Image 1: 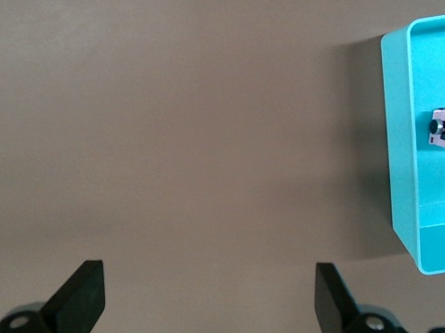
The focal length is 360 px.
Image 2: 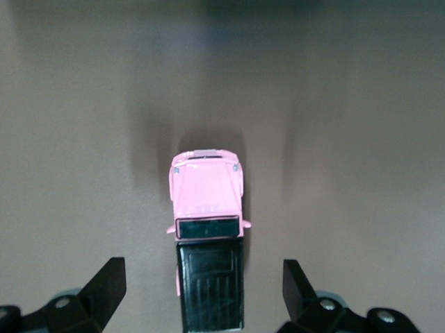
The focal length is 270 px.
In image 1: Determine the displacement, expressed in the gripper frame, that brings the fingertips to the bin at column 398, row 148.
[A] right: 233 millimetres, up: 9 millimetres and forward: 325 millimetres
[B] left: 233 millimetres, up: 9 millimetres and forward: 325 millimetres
A
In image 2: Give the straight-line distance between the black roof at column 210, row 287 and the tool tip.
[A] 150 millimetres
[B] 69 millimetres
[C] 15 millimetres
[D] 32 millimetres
C
